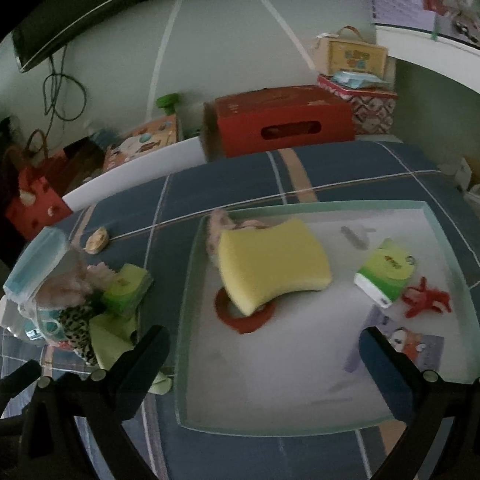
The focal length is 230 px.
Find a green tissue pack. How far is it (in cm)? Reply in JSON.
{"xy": [386, 267], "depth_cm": 20.0}
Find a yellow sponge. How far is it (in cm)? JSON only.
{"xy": [272, 264], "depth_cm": 19.4}
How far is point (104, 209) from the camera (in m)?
0.380
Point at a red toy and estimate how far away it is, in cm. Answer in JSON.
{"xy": [427, 299], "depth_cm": 17.6}
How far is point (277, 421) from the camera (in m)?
0.161
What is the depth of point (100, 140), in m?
0.524
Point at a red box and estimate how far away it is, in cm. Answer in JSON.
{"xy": [276, 117], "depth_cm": 44.3}
